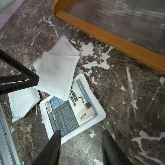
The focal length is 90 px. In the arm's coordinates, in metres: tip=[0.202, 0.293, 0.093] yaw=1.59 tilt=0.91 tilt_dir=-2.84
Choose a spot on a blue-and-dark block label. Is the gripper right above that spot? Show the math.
Blue-and-dark block label: pixel (72, 112)
Where the gripper would land: (97, 131)
Gap right in the picture: about -0.048 m
Gap up in the picture: about 0.030 m
Picture right, in the arm's axes = (cos(yaw), sin(yaw)) = (cos(1.59), sin(1.59)) = (-0.019, 1.000)
Picture up, in the arm's axes = (-sin(yaw), cos(yaw)) = (-1.000, -0.019)
Move = gap right * picture right + gap up * picture up = -0.048 * (-0.019, 1.000) + 0.030 * (-1.000, -0.019) = (-0.029, -0.049) m
Goal = tip + move = (0.202, 0.293) + (-0.029, -0.049) = (0.173, 0.244) m
Length of the move = sqrt((-0.029)^2 + (-0.049)^2) = 0.057 m
Lined up (within 0.02 m)? 0.057 >= 0.02, so no
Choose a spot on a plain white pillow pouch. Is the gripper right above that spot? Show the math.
Plain white pillow pouch: pixel (56, 74)
Where the gripper would land: (97, 131)
Gap right in the picture: about -0.085 m
Gap up in the picture: about 0.111 m
Picture right, in the arm's axes = (cos(yaw), sin(yaw)) = (cos(1.59), sin(1.59)) = (-0.019, 1.000)
Picture up, in the arm's axes = (-sin(yaw), cos(yaw)) = (-1.000, -0.019)
Move = gap right * picture right + gap up * picture up = -0.085 * (-0.019, 1.000) + 0.111 * (-1.000, -0.019) = (-0.109, -0.087) m
Goal = tip + move = (0.202, 0.293) + (-0.109, -0.087) = (0.093, 0.206) m
Length of the move = sqrt((-0.109)^2 + (-0.087)^2) = 0.139 m
Lined up (within 0.02 m)? 0.139 >= 0.02, so no
